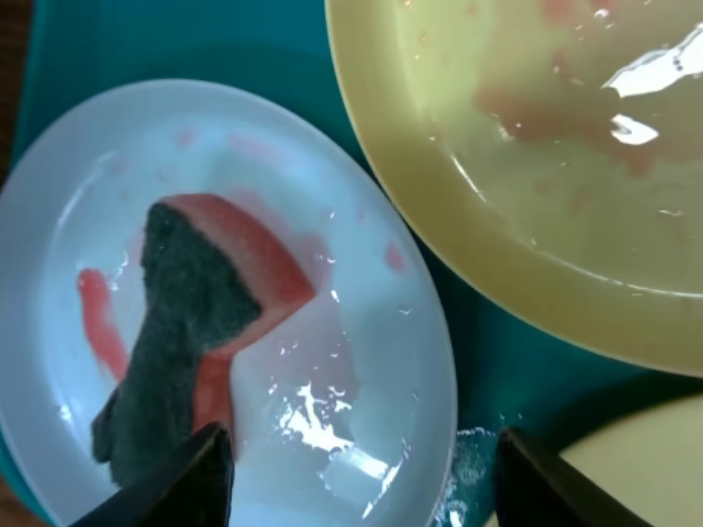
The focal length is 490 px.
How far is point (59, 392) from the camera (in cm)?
20.5
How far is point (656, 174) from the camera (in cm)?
12.3
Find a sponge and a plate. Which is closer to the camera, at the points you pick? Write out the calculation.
Sponge: pixel (224, 282), depth: about 13.8 cm
Plate: pixel (343, 380), depth: about 16.4 cm
Comparison: 13.8 < 16.4
Answer: sponge
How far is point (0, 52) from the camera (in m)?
0.197
